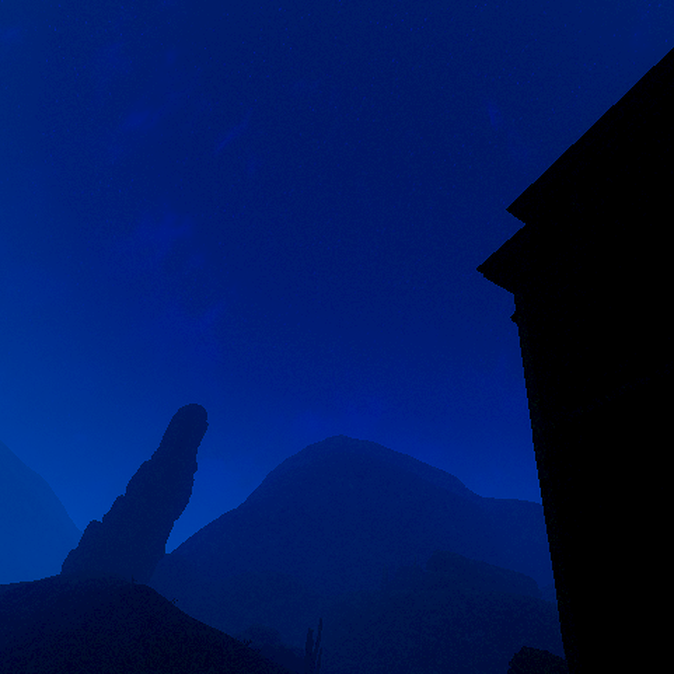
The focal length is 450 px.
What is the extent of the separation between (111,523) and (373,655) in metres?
38.9

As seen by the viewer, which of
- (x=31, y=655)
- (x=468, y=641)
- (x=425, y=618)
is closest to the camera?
(x=31, y=655)

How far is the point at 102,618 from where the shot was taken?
40.5 meters

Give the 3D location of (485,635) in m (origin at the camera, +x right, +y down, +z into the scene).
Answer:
(17.09, 33.91, 51.59)

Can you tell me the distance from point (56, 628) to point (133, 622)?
6.84 meters

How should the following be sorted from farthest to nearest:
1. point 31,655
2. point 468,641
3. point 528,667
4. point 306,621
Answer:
1. point 306,621
2. point 468,641
3. point 31,655
4. point 528,667

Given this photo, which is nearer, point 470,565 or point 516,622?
point 516,622

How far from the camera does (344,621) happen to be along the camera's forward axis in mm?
62781

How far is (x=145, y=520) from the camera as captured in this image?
68317mm

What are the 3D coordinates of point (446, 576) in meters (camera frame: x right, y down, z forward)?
(15.44, 33.27, 62.84)

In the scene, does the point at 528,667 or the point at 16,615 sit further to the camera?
the point at 16,615

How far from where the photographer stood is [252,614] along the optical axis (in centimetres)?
7013

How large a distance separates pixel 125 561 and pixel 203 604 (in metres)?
16.3

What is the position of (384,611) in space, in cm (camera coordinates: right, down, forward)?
(666, 3599, 6050)

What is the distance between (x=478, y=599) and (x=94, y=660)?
1675 inches

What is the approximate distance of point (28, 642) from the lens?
3836 centimetres

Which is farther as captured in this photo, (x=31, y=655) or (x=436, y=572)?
(x=436, y=572)

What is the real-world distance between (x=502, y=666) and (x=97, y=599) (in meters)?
40.5

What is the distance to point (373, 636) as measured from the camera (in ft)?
189

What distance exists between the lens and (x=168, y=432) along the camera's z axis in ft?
255

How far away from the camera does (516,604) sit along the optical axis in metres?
54.8

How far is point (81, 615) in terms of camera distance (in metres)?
41.6

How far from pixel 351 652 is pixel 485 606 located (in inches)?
680
